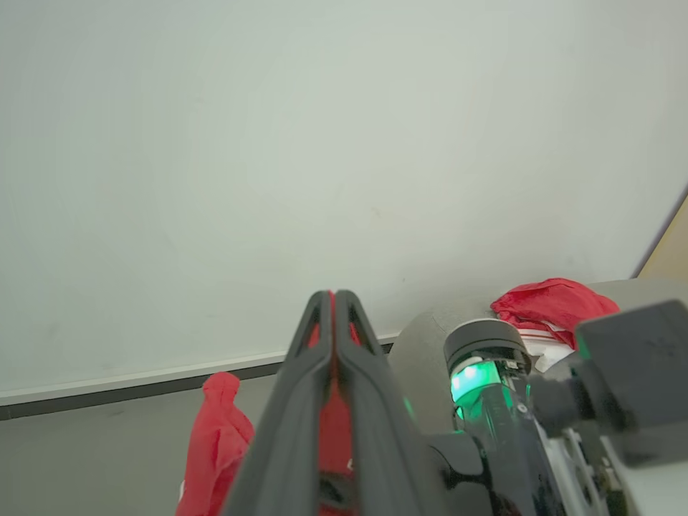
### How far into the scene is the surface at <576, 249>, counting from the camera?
The distance between the lens and the surface at <576, 249> is 50.3 inches.

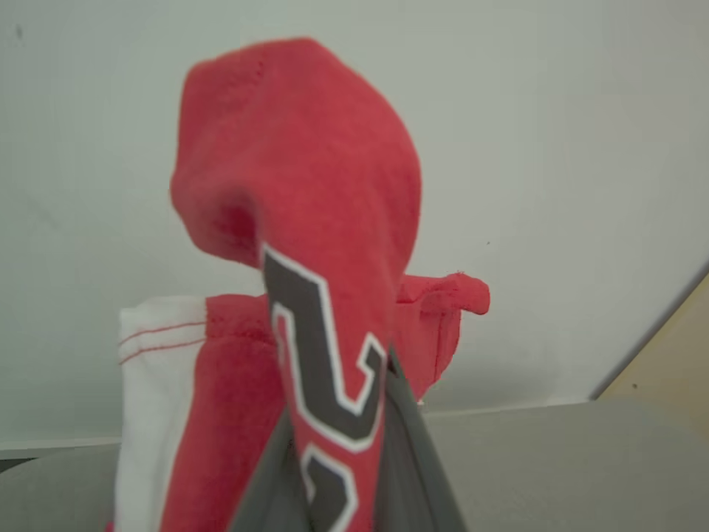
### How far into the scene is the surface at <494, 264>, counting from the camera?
The distance between the lens and the surface at <494, 264> is 22.1 inches.

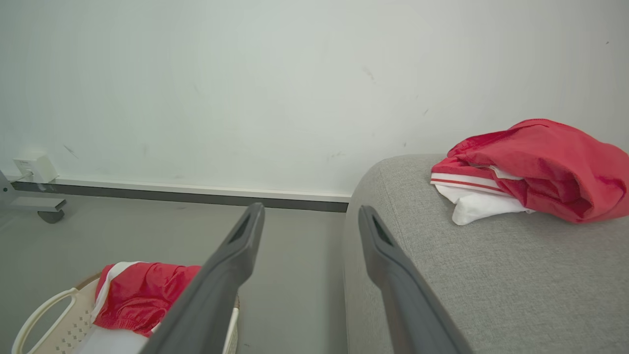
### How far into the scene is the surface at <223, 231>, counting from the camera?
The distance between the lens and the surface at <223, 231> is 28.7 inches.

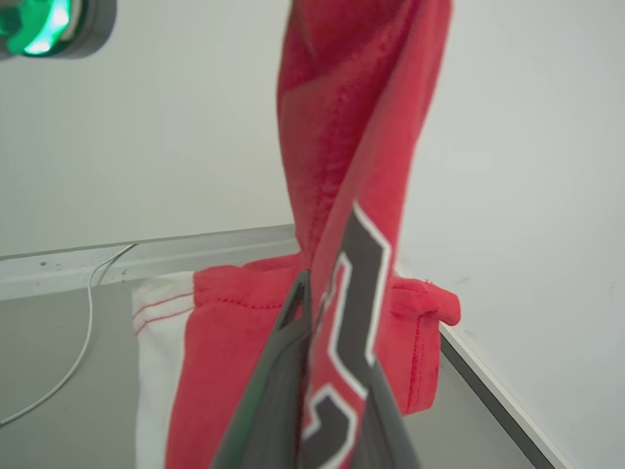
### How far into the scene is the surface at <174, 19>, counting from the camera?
The distance between the lens and the surface at <174, 19> is 17.7 inches.

